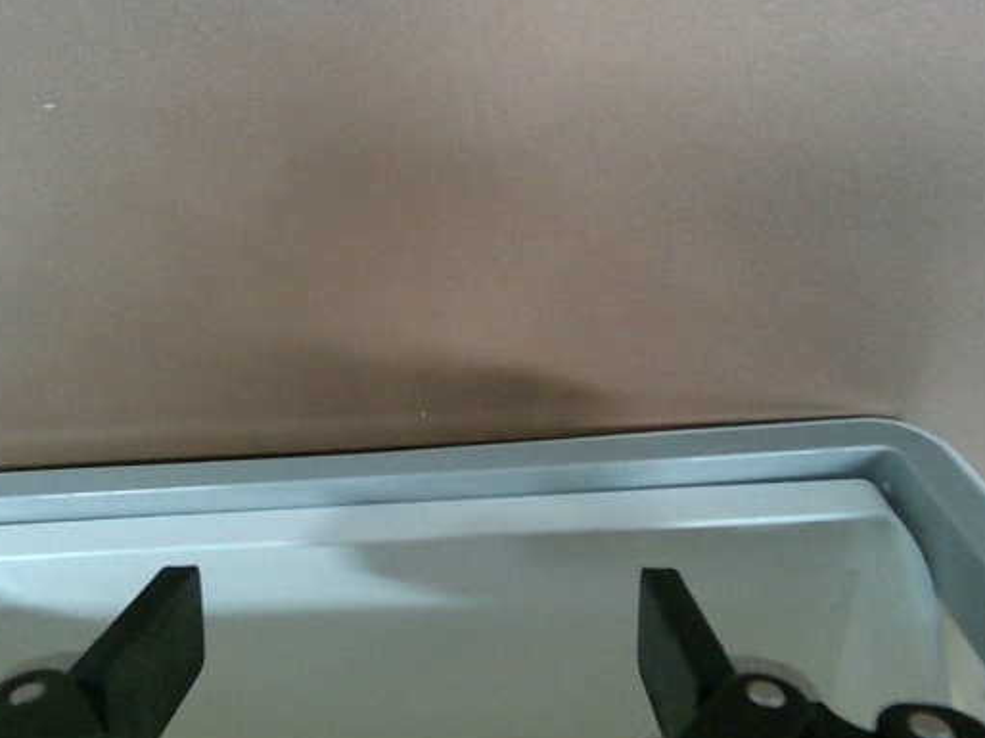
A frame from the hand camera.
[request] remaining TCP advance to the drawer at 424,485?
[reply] 16 mm
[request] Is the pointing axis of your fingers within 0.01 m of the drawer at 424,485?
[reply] nope
